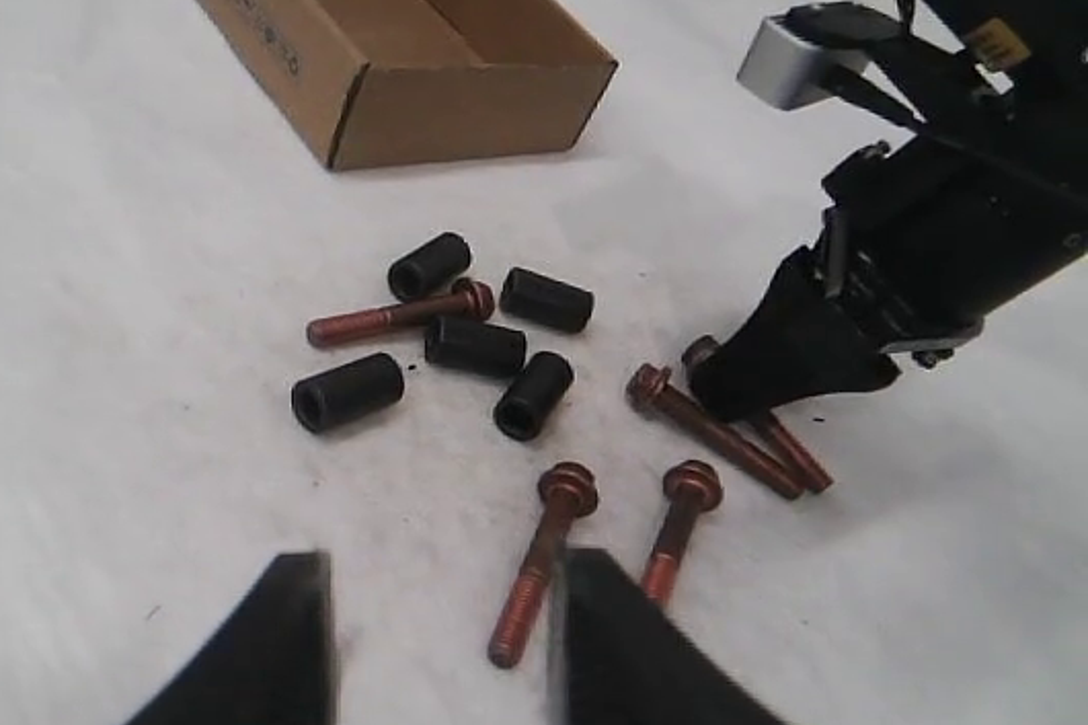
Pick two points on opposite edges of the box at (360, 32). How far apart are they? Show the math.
Real span ≈ 16.7 cm
Edges: (224, 32), (588, 32)
Span in the image = 588 - 224 = 364 px
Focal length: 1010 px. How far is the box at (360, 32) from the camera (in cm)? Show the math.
Distance from the camera = focal length · real span / span in the image = 1010 · 16.7 / 364 = 46.3 cm
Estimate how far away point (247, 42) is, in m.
0.44
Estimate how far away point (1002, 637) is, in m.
0.35
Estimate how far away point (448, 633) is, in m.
0.28
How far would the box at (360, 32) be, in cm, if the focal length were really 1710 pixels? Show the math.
Distance from the camera = focal length · real span / span in the image = 1710 · 16.7 / 364 = 78.5 cm
